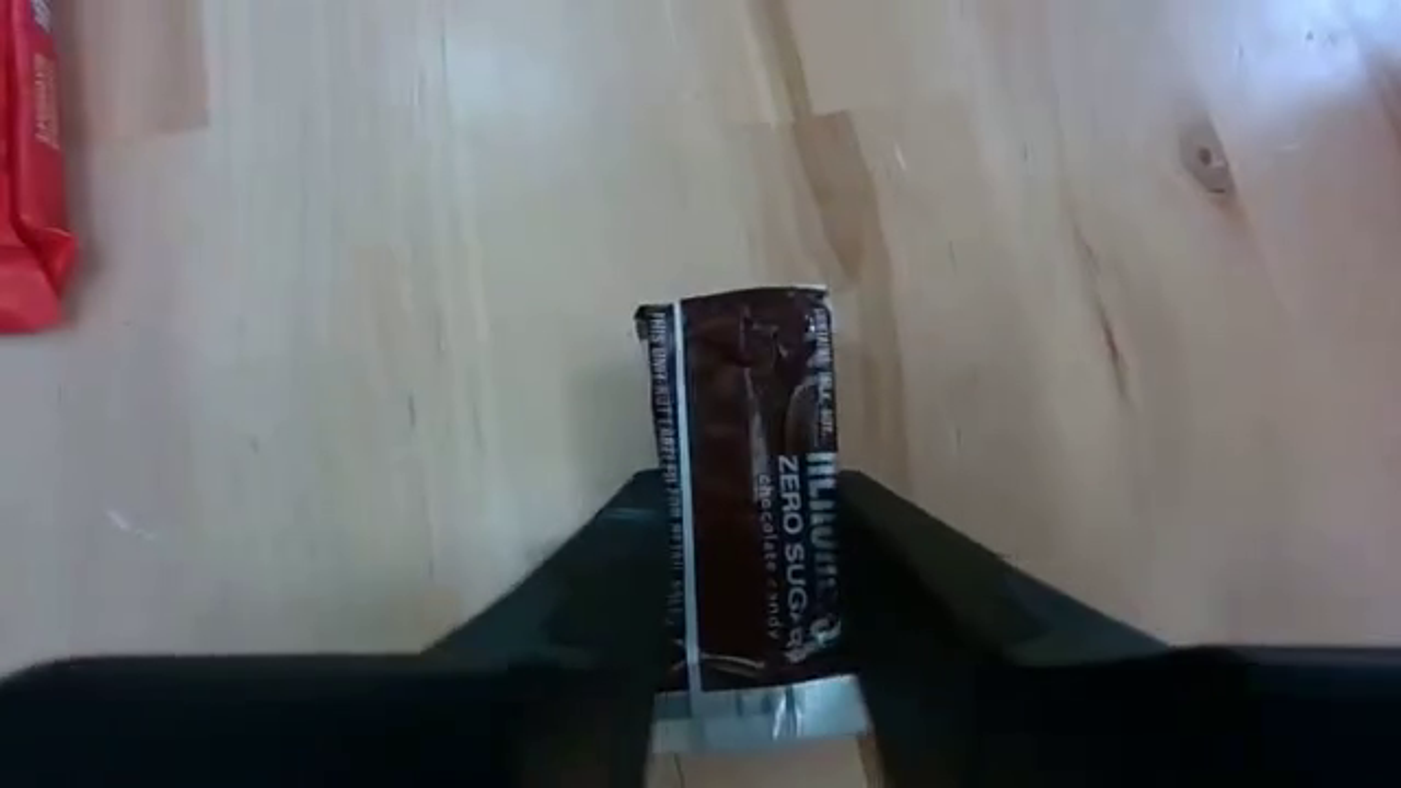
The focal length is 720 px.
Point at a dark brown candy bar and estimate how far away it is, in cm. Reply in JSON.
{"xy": [736, 342], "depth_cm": 8.4}
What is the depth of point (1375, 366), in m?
0.107
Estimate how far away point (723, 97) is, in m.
0.111
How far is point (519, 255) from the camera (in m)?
0.105
